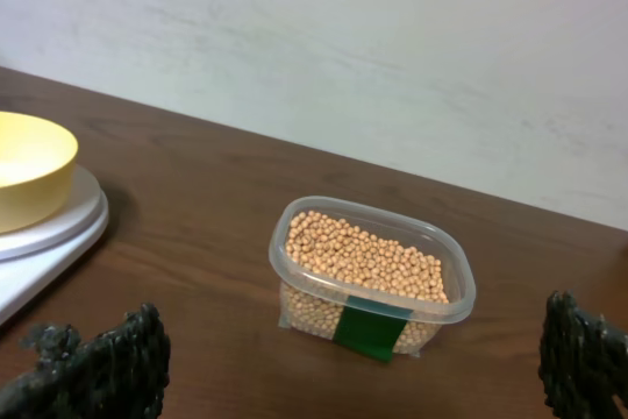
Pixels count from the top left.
Prompt: Reading the photo right to left like a line of Arabic text, do you come to the pale yellow bowl seen at (28, 147) before or after the photo's centre?
1) before
2) after
Response: 2

Prompt: Measuring sideways from the pale yellow bowl seen at (28, 147), which edge of the frame, right or left, could a ruler reach in the shortest distance?
1) right
2) left
Response: 2

